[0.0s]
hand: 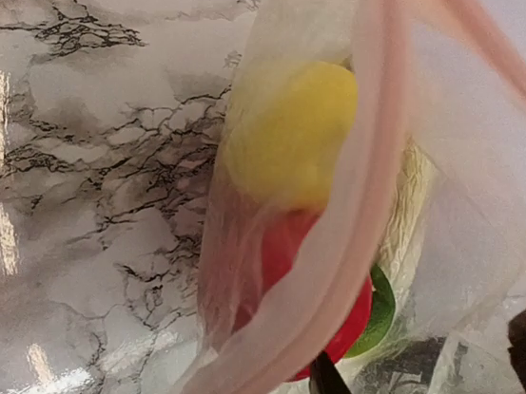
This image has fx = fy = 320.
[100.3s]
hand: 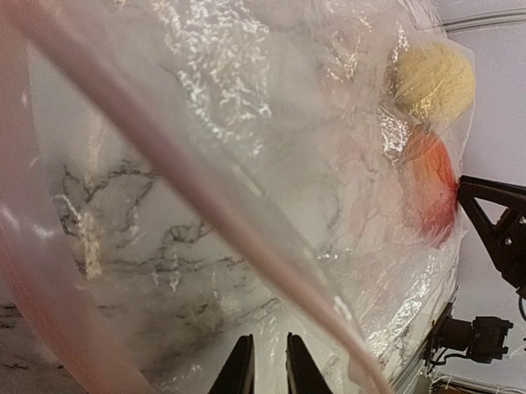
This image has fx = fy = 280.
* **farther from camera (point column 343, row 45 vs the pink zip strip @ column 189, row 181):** point column 343, row 45
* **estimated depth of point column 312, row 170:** 13.3cm
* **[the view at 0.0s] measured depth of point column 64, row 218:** 13.8cm
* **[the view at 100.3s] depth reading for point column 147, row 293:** 7.9cm
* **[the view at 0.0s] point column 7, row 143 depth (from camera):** 11.6cm
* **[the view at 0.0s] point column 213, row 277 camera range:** 21.3cm
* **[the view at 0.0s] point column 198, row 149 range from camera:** 20.9cm
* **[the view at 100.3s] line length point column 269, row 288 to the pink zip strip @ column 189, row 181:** 5.8cm
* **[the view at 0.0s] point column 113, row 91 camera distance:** 16.2cm
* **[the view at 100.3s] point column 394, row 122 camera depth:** 21.1cm
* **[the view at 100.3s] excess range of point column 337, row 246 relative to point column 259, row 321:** 3.9cm
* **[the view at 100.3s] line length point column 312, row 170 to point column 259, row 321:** 7.4cm
